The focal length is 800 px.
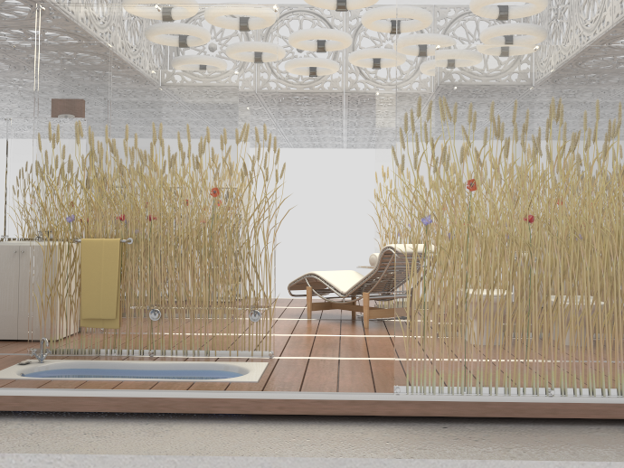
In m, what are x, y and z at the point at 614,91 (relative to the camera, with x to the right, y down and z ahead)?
(1.75, -0.82, 4.55)

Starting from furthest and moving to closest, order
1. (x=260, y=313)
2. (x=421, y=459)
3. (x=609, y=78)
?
(x=260, y=313) > (x=609, y=78) > (x=421, y=459)

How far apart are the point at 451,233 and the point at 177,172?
2272 mm

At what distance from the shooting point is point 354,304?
346 inches

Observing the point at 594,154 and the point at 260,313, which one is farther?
the point at 260,313

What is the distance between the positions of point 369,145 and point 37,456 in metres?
14.2

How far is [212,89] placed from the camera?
5.90 meters

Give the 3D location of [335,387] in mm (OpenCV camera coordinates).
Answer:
(139, 916, 4850)

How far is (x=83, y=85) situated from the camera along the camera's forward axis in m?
5.94

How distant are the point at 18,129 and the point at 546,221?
485cm

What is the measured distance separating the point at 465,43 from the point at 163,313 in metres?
2.92

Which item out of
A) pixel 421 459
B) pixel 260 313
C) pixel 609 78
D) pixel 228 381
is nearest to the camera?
pixel 421 459

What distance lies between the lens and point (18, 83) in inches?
285

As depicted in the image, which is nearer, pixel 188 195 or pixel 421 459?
pixel 421 459

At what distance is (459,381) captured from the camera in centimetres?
460

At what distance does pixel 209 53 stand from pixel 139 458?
309 cm

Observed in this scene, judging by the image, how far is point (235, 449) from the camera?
4.10 metres

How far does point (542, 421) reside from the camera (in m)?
4.71

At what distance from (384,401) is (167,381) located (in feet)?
4.44

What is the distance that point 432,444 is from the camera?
13.7ft

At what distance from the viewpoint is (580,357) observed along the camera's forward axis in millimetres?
4567

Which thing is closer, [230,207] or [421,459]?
[421,459]

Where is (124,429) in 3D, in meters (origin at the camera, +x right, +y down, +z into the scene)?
(-1.03, 1.07, 4.49)
